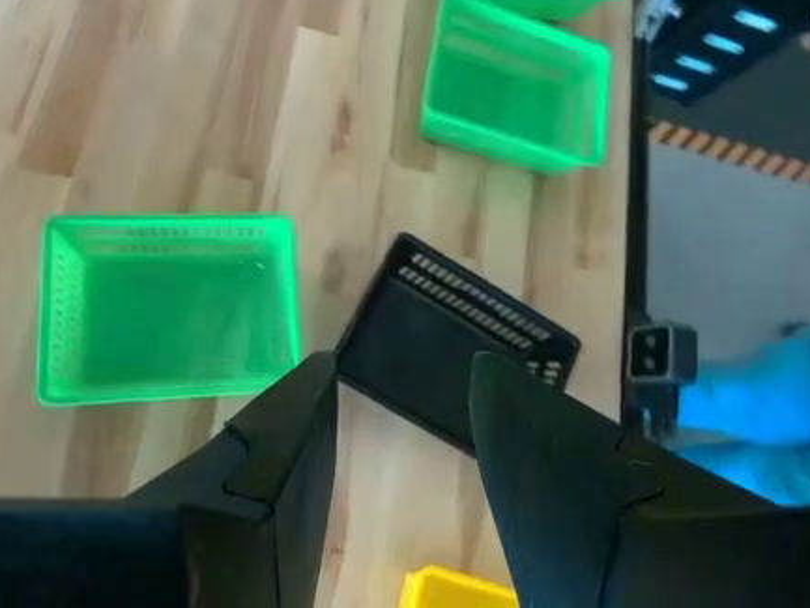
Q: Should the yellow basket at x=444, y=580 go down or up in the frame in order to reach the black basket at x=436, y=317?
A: up
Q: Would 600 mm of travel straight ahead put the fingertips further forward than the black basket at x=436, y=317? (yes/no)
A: yes
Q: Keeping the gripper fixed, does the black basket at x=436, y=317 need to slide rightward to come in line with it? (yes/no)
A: no
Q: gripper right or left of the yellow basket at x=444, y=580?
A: left
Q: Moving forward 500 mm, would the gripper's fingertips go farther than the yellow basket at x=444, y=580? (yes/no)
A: yes
